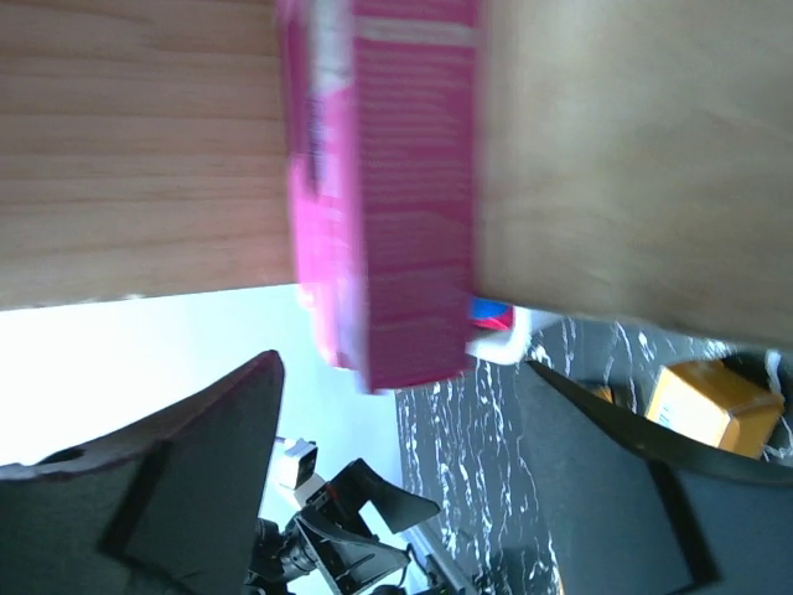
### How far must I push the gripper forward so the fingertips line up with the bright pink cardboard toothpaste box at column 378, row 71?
2.9cm

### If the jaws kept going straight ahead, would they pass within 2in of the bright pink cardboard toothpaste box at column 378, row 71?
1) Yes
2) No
2

